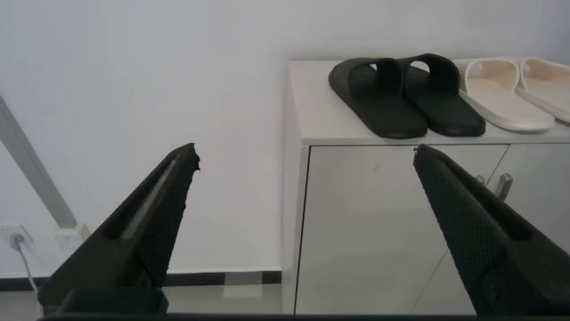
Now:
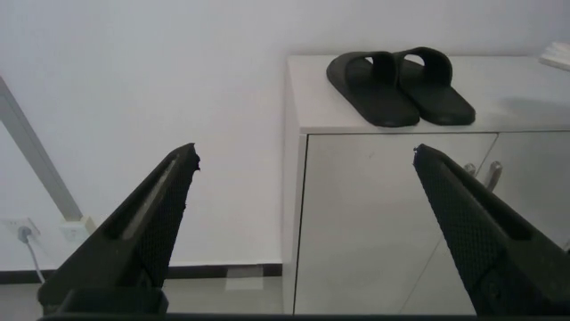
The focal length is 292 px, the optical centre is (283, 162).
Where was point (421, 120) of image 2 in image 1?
[429, 131]
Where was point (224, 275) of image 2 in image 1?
[222, 282]
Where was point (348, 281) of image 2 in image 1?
[350, 294]
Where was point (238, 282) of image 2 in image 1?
[236, 289]
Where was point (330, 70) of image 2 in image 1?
[333, 77]
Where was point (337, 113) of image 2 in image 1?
[340, 123]
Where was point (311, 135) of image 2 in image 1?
[313, 147]
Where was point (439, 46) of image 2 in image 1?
[446, 52]
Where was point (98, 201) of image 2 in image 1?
[93, 207]
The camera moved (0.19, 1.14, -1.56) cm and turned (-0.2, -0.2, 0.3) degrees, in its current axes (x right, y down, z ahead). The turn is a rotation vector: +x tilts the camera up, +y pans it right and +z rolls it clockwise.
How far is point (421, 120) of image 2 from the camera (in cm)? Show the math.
Same point in image 1: (429, 131)
Lens distortion: small
Without the rotation = (429, 131) rotated by (0.2, 0.2, -0.3) degrees = (430, 129)
Shift in x = 430 - 421 = 9 px, too small to triangulate
Depth ~ 31.6 cm
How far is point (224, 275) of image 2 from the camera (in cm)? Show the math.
Same point in image 1: (222, 282)
Lens distortion: small
Without the rotation = (222, 282) rotated by (0.2, 0.2, -0.3) degrees = (224, 281)
Shift in y = 281 - 275 = 6 px, too small to triangulate
Depth ~ 83.3 cm
